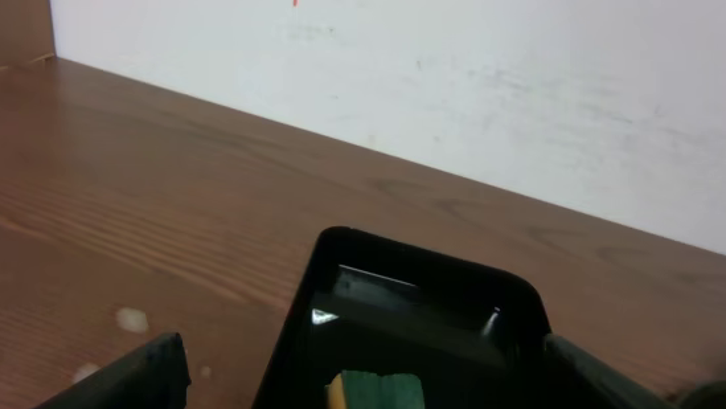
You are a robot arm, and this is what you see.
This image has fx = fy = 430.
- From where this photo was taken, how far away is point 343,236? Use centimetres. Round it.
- about 35 centimetres
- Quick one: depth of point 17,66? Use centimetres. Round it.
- about 55 centimetres
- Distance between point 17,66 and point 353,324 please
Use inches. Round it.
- about 22 inches
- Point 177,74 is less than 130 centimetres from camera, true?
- yes
